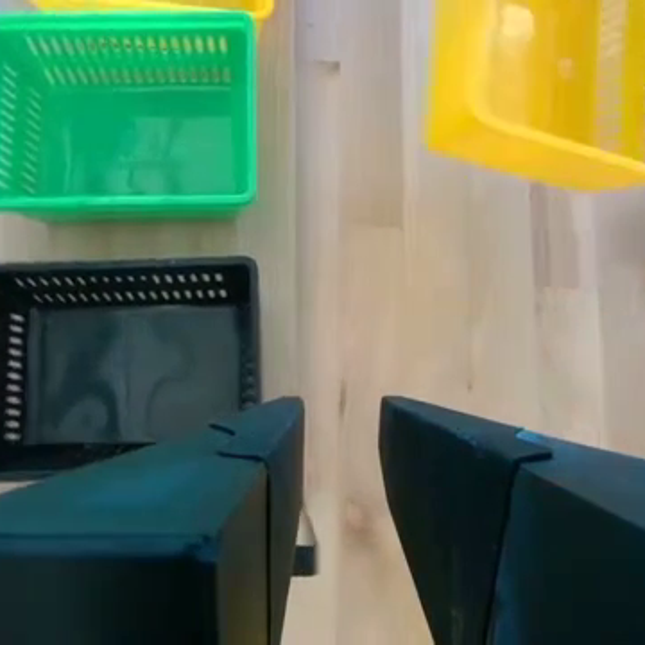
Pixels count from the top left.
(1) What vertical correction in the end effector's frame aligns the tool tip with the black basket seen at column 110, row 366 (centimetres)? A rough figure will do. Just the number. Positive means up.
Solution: -10
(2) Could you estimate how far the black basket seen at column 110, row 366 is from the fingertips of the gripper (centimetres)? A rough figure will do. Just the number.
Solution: 29
